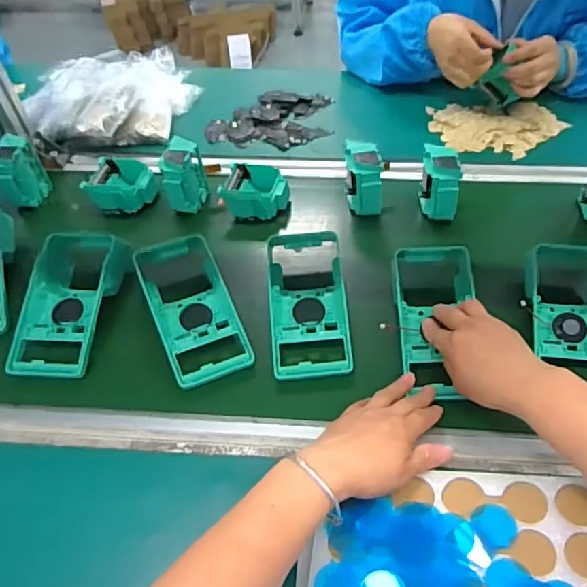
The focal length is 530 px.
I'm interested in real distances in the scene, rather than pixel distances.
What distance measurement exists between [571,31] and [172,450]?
2.933 feet

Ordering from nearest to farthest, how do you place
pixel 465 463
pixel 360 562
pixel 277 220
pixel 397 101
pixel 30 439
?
pixel 360 562, pixel 465 463, pixel 30 439, pixel 277 220, pixel 397 101

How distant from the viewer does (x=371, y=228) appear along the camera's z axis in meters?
0.72

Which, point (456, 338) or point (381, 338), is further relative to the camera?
point (381, 338)

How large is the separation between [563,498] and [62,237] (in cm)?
60.0

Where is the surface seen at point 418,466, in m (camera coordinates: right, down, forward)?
(0.100, 0.139, 0.406)

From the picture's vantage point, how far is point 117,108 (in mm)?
872

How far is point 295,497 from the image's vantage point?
34.8cm

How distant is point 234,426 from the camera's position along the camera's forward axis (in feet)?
1.66

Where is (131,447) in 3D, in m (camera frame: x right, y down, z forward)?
(-0.148, 0.144, 0.499)

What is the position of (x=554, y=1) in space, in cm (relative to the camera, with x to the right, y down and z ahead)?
(40.6, -44.6, 84.9)

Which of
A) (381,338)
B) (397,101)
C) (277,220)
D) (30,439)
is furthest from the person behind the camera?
(397,101)

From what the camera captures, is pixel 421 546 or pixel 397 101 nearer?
pixel 421 546

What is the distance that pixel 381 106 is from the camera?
0.93 metres

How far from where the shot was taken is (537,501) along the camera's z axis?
39.1cm

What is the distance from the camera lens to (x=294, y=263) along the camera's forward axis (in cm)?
67.4

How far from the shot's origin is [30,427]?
52.1 cm

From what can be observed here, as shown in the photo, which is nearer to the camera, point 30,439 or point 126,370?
point 30,439

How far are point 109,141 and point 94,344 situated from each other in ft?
1.29

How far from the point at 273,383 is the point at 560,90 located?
2.358 feet

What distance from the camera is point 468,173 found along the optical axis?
789 mm

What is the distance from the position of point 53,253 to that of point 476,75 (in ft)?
2.07

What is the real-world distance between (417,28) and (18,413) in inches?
30.57
